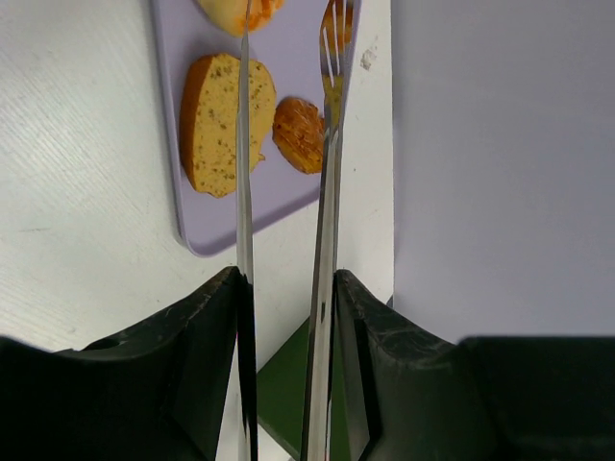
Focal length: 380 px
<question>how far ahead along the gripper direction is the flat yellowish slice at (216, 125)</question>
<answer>0.16 m</answer>
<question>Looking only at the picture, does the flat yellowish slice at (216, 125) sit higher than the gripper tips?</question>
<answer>yes</answer>
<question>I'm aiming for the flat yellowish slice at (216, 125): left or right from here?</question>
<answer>left</answer>
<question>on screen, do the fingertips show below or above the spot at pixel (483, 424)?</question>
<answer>above</answer>
